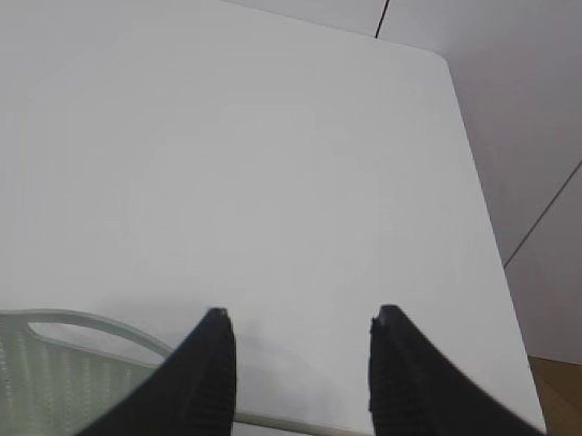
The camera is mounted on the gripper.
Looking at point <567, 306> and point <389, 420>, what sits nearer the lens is point <389, 420>.
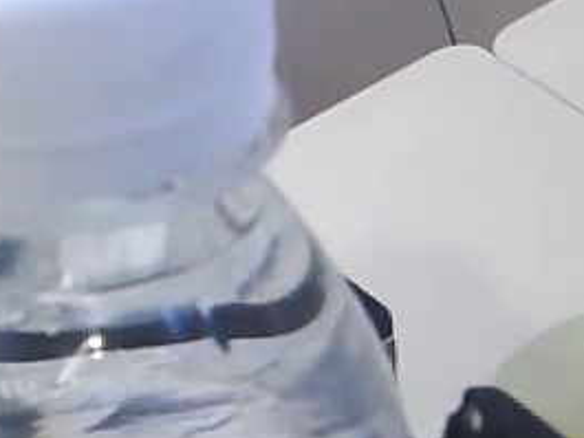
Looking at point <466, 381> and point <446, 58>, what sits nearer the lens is point <466, 381>.
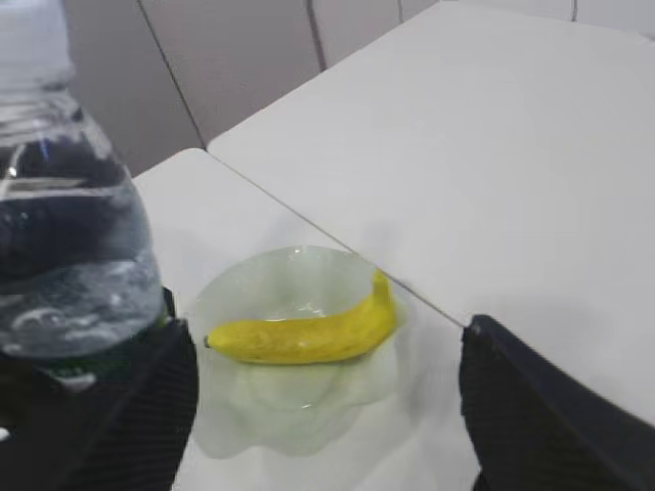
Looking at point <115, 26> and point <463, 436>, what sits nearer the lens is point <463, 436>.
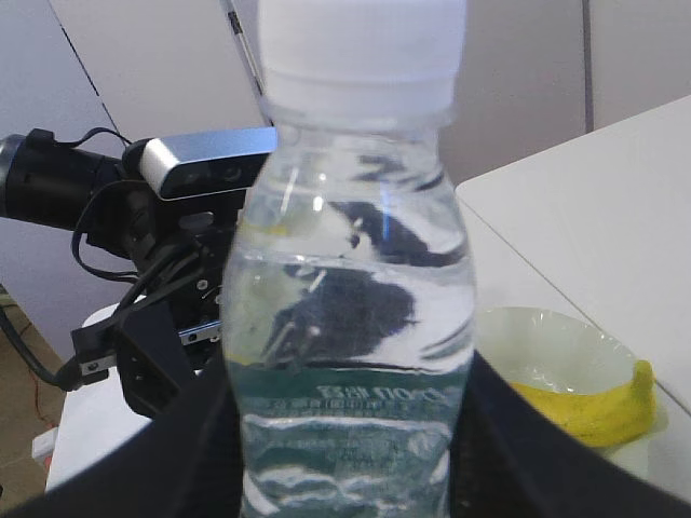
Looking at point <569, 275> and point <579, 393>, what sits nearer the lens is point <579, 393>.
